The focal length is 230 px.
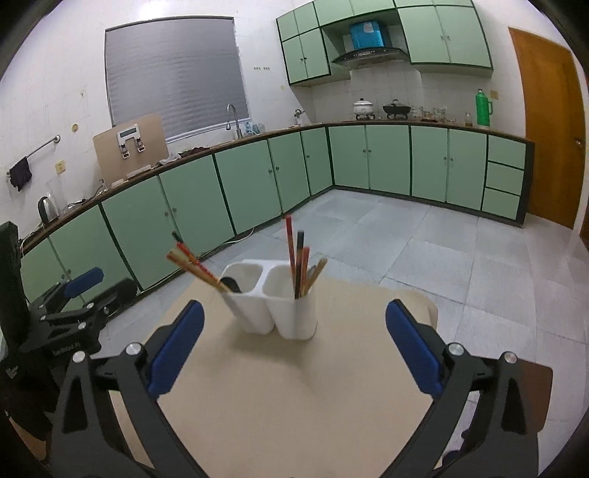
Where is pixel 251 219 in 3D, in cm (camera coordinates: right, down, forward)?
(-36.5, -17.8, 185.6)

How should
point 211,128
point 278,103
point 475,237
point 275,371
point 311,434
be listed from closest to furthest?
point 311,434
point 275,371
point 475,237
point 211,128
point 278,103

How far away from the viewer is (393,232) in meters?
1.566

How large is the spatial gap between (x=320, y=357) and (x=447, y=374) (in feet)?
0.994

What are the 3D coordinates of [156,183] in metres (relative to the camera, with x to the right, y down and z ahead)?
(-0.902, -0.374, 1.230)

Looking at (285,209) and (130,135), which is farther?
(285,209)

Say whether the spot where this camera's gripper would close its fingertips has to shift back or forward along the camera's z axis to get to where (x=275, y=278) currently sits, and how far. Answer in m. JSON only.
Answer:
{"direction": "forward", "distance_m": 0.223}

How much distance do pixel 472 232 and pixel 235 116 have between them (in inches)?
91.50

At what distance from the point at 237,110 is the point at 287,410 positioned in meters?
2.451

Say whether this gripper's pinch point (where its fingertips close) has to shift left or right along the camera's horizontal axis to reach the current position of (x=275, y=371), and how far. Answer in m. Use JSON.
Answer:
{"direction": "left", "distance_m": 0.033}

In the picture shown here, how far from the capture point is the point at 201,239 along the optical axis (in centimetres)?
158.1

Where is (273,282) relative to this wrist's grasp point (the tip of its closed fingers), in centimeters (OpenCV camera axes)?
(-3.5, 2.8, 21.9)

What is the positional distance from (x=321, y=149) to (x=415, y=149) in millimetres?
1002

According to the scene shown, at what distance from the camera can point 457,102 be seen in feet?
4.943

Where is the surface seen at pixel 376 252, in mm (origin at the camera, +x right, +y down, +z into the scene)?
(523, 72, 1406)

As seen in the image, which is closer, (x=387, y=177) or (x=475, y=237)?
(x=475, y=237)

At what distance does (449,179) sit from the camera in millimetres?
1607

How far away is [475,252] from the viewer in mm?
1171

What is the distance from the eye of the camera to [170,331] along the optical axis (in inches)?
3.35

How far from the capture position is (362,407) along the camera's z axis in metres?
0.242

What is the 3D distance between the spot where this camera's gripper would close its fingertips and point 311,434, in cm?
24.2

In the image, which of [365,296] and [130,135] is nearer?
[365,296]

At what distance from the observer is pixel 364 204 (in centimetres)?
208.1

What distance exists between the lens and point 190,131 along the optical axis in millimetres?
1750

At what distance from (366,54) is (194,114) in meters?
1.751

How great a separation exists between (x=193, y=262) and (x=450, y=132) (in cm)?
203.0

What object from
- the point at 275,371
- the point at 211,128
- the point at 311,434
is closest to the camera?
the point at 311,434
